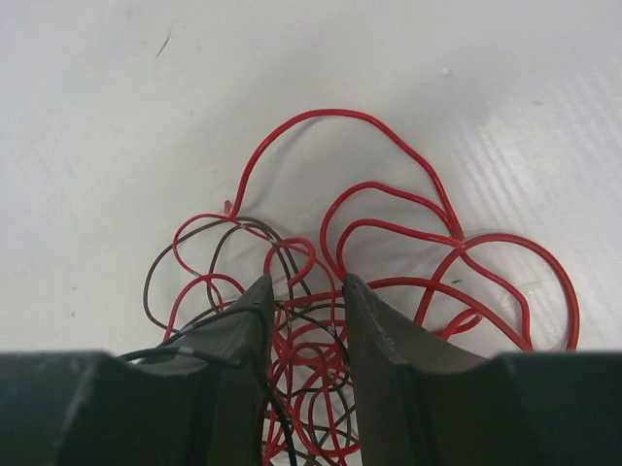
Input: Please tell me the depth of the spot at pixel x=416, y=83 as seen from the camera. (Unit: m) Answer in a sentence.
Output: I'd estimate 0.15m.
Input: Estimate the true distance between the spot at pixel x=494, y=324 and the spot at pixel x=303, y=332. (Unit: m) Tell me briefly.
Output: Approximately 0.08m.
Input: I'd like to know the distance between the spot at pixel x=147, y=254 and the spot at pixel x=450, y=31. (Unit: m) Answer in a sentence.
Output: It comes to 0.18m.
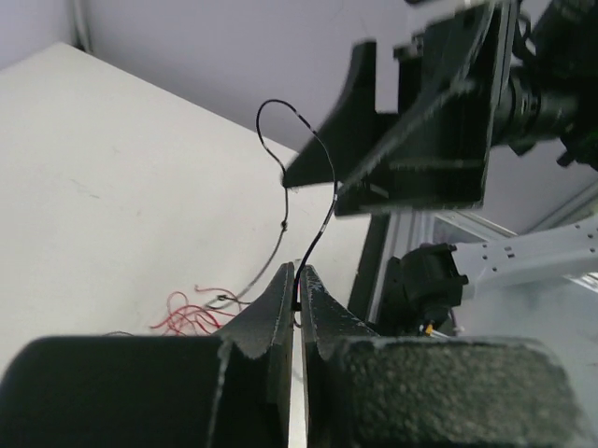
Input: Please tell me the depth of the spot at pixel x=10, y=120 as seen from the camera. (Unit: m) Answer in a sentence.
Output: I'd estimate 0.58m.
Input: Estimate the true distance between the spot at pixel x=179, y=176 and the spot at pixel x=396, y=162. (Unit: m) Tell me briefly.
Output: Approximately 0.49m.
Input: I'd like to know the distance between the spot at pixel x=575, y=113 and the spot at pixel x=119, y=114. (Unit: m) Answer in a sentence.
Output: It comes to 0.67m.
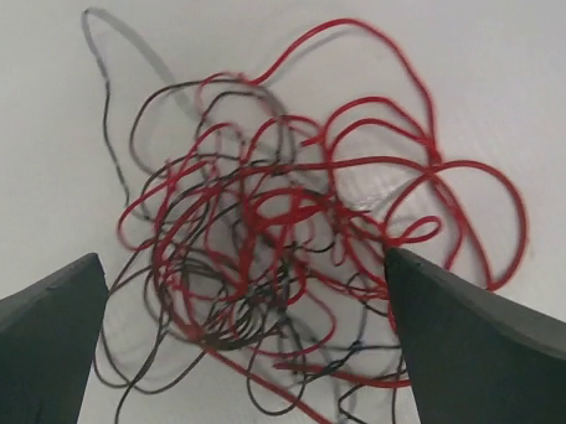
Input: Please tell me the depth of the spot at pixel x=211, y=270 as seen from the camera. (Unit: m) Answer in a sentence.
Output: I'd estimate 0.25m.
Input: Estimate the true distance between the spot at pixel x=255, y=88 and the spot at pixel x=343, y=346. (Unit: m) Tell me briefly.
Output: Approximately 0.14m.
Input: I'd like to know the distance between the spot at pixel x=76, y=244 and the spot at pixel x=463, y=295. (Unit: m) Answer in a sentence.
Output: It comes to 0.21m.
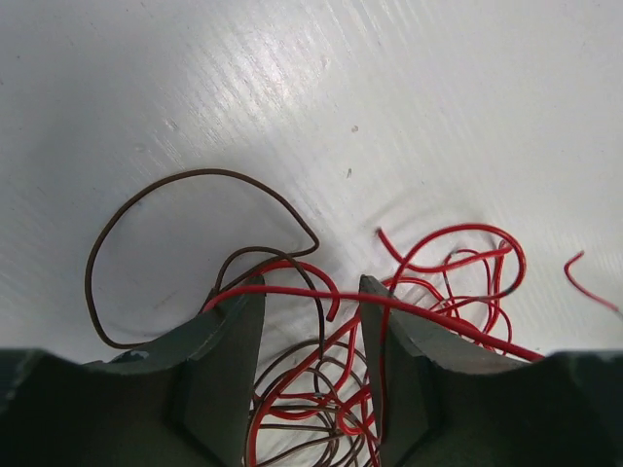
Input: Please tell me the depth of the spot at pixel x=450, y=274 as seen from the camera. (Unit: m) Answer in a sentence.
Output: I'd estimate 0.19m.
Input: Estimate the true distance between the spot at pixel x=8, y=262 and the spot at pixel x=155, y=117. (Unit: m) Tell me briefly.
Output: Approximately 0.06m.
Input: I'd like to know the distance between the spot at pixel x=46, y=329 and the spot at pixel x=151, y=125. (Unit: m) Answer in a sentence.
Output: It comes to 0.08m.
